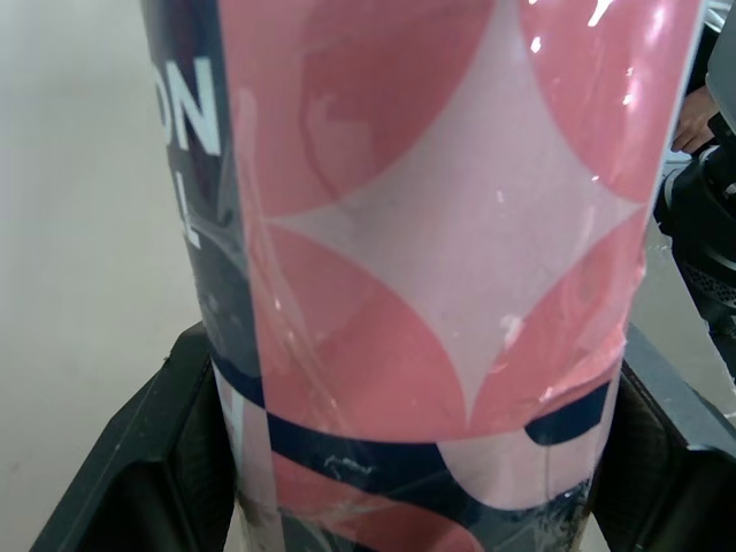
[request] Ranking point column 77, row 362 and point column 261, row 492 by distance from the camera, which comes out farther?
A: point column 261, row 492
B: point column 77, row 362
[reply] B: point column 77, row 362
[request] Camera-to-point column 237, row 418 range?
A: 0.020 m
B: 0.061 m
C: 0.035 m
[reply] B: 0.061 m
[request] How far does the camera sit from point column 564, row 491?
A: 0.295 m
B: 0.062 m
C: 0.135 m
D: 0.647 m
[reply] B: 0.062 m
[request] What is the distance between the camera and point column 634, row 401?
A: 0.031 m
B: 0.063 m
[reply] B: 0.063 m
[request] What is the Euclidean distance between point column 634, row 401 and point column 564, row 491?
[reply] 0.016 m
[request] depth from camera for point column 398, row 530
A: 0.040 m
B: 0.130 m
C: 0.059 m
D: 0.087 m
[reply] C: 0.059 m
[request] Please estimate how far point column 255, row 383 lies from point column 77, row 362.
A: 0.040 m
B: 0.057 m
C: 0.082 m
D: 0.028 m
[reply] C: 0.082 m
[request] Give me the depth of point column 255, row 383.
A: 0.028 m
B: 0.057 m
[reply] B: 0.057 m
